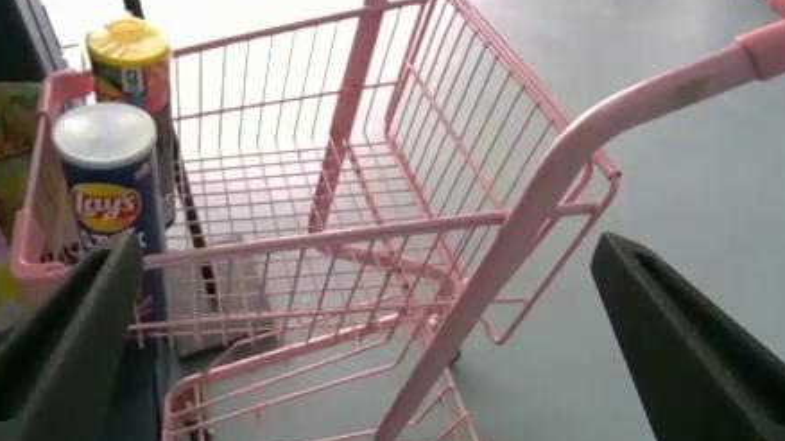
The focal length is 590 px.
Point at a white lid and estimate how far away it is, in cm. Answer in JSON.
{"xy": [104, 129], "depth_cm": 40.7}
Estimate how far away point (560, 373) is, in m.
1.22
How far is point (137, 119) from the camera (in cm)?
42.0
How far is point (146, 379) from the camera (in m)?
1.05
